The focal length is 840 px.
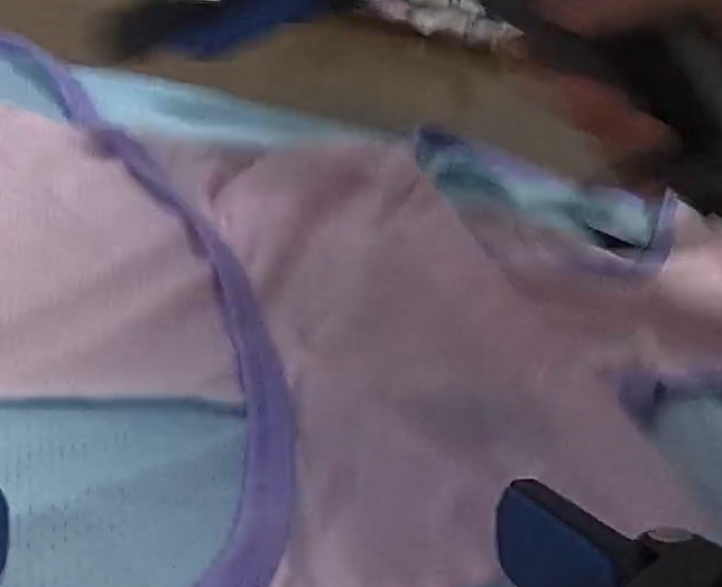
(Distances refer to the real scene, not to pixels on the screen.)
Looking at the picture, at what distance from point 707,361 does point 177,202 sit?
19.7 centimetres

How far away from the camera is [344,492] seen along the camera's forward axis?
18.1 cm

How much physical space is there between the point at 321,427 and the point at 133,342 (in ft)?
0.164

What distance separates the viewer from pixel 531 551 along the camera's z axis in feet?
0.414

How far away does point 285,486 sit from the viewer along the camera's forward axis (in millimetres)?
174

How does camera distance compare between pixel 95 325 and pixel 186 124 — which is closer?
pixel 95 325

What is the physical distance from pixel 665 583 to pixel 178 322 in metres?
0.148

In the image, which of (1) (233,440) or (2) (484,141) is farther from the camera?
(2) (484,141)

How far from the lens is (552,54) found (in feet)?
0.781

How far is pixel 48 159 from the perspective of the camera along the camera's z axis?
258 millimetres

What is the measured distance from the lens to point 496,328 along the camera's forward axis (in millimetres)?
255

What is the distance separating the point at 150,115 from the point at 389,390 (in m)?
0.158

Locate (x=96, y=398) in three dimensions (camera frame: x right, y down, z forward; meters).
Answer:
(-0.058, 0.023, 0.178)

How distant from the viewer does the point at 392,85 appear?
0.475 m

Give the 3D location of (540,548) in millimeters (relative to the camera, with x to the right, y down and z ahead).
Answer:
(28, 39, 123)

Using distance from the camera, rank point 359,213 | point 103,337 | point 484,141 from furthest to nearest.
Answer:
point 484,141, point 359,213, point 103,337

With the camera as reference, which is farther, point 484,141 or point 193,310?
point 484,141

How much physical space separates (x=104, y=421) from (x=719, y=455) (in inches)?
7.41

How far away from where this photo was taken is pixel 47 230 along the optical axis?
22.5 cm

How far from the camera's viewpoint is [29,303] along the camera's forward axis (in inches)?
7.74

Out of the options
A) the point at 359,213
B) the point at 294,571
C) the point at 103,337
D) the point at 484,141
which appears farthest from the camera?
the point at 484,141

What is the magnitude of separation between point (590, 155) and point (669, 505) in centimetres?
32.8

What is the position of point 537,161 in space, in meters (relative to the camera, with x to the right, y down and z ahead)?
(0.097, -0.071, 0.447)
